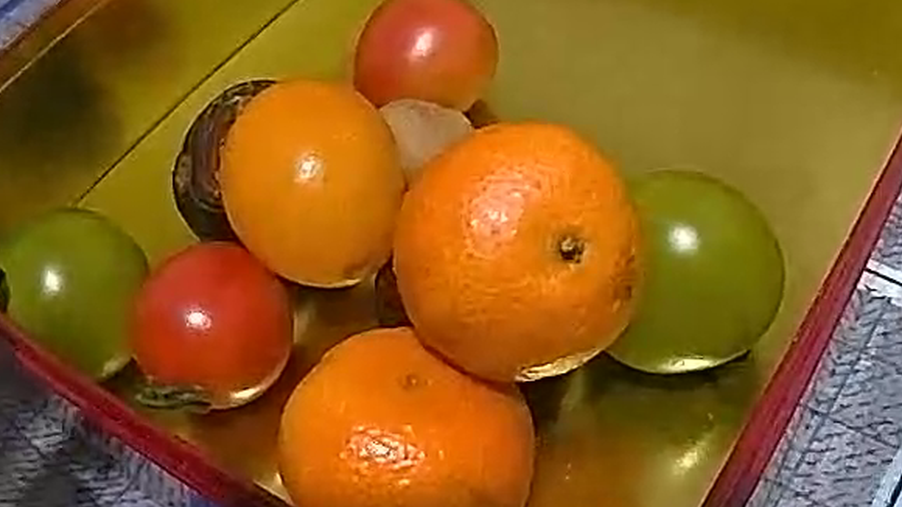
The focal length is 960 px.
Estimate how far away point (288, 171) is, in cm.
15.9
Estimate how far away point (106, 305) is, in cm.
16.6
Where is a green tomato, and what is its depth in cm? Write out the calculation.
Pixel: (714, 274)
Edge pixels: (690, 370), (715, 179)
Apparent span = sqrt((715 - 690)**2 + (370 - 179)**2) = 193 px
True span ~ 3.3 cm
Distance from the camera = focal length * true span / apparent span = 960 * 3.3 / 193 = 16.4 cm
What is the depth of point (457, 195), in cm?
13.3
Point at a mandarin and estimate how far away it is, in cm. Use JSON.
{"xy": [412, 458], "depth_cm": 13.7}
